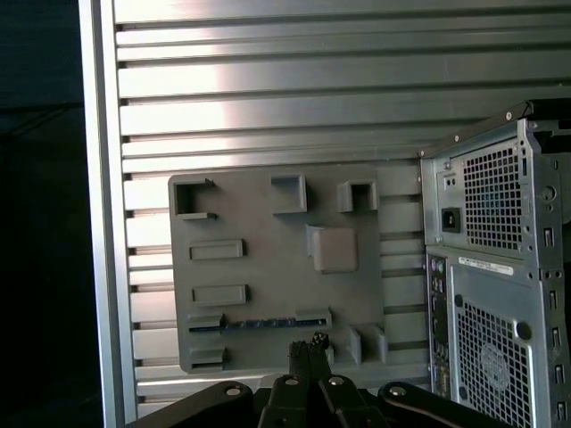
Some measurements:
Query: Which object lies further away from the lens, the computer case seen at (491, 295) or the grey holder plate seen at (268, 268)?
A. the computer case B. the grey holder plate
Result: B.
